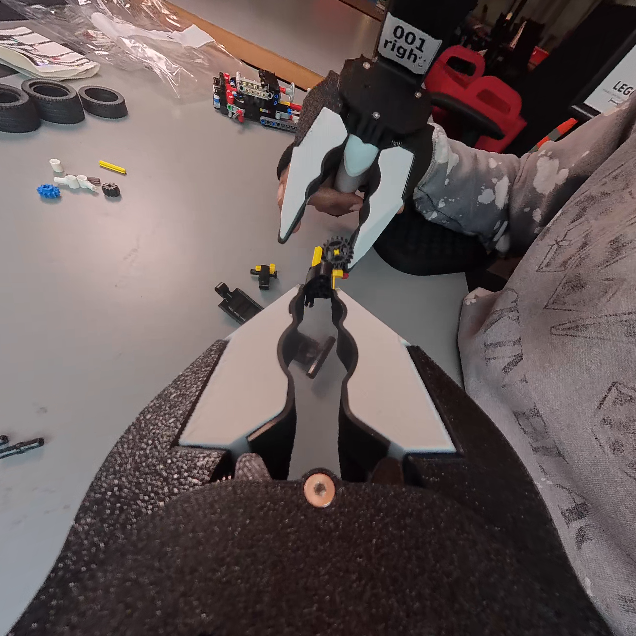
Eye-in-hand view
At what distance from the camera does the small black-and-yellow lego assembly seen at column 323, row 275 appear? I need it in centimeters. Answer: approximately 13.3 centimeters
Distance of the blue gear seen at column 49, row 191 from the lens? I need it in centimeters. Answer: approximately 22.2 centimeters
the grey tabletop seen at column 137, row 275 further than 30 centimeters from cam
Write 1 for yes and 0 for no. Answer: 0
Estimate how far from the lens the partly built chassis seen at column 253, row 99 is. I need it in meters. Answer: approximately 0.394 meters
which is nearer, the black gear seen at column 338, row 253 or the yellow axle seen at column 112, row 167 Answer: the black gear
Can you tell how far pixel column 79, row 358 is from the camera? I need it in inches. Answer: approximately 6.7 inches
